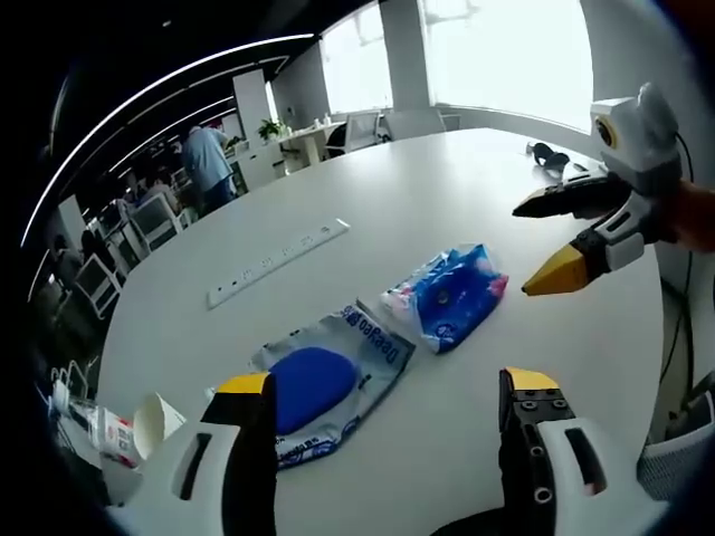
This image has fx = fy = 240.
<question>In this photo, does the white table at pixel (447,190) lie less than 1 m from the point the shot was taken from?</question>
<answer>Yes</answer>
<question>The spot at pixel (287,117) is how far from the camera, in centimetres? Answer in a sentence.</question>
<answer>In this image, the depth of the spot at pixel (287,117) is roughly 450.9 cm.</answer>
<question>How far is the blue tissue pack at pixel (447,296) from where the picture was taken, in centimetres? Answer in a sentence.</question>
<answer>The distance between the lens and the blue tissue pack at pixel (447,296) is 26.3 cm.</answer>
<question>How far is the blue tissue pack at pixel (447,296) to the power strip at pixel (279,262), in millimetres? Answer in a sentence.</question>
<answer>The segment joining the blue tissue pack at pixel (447,296) and the power strip at pixel (279,262) has a length of 280 mm.</answer>
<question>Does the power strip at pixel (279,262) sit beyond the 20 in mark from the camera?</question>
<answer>No</answer>
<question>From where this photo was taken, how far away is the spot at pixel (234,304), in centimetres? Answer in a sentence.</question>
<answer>The estimated depth of the spot at pixel (234,304) from the camera is 31.9 cm.</answer>
